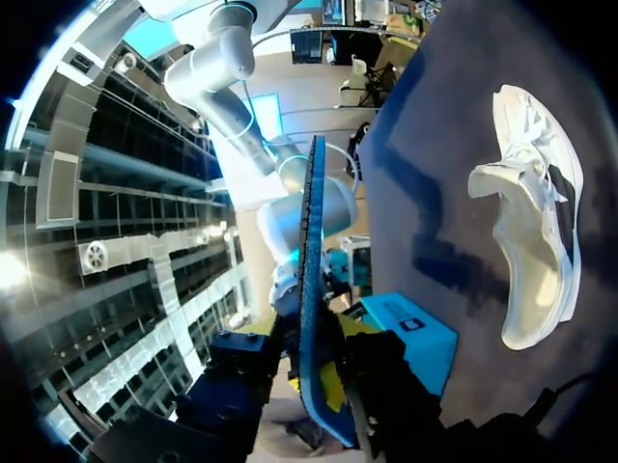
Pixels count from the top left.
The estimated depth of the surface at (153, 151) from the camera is eleven feet.
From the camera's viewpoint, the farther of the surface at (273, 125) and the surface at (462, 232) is the surface at (273, 125).
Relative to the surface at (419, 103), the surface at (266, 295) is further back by seven feet.
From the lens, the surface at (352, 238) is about seven feet away.
